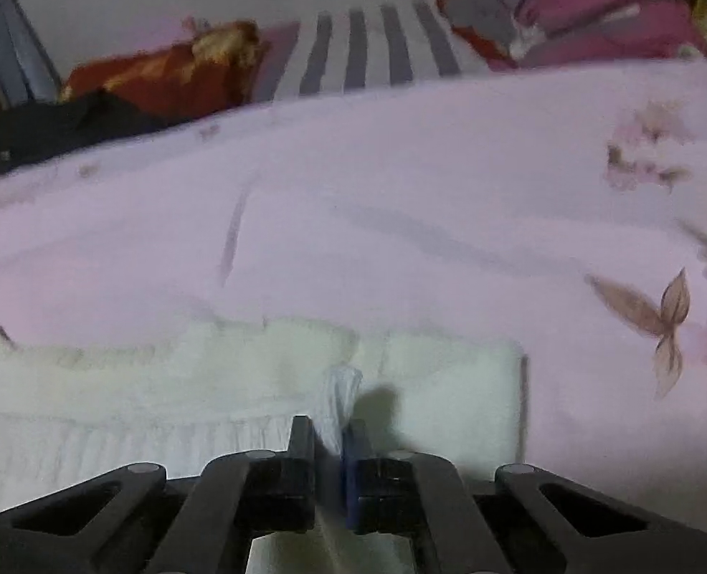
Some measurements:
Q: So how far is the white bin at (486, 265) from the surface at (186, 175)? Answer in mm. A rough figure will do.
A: Can't see any white bin
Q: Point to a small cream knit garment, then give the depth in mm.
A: (199, 380), 211 mm
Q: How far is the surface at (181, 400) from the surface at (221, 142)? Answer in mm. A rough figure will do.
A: 221
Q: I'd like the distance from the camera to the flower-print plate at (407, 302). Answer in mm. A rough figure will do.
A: No flower-print plate visible
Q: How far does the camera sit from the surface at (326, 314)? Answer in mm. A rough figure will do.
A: 228
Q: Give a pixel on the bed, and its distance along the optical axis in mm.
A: (436, 208), 269 mm
